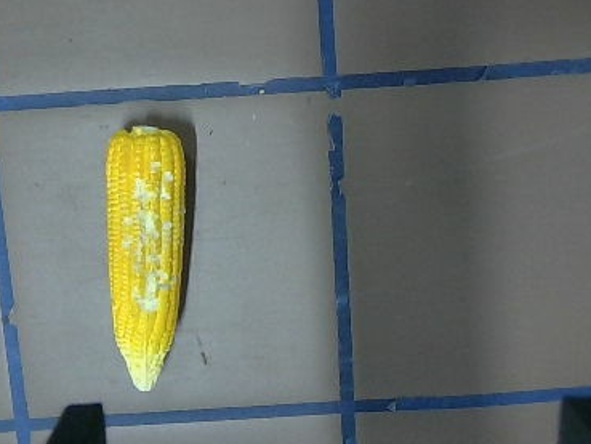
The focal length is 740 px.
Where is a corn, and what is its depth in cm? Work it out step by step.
Position in the image: (148, 246)
Endpoints: (146, 127), (146, 391)
Span in the image = 391 - 127 = 264 px
True span: about 18.4 cm
Distance from the camera = focal length * true span / span in the image = 740 * 18.4 / 264 = 51.6 cm
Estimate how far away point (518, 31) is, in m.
0.496
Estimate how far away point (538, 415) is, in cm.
54.5
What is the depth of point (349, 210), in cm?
51.9
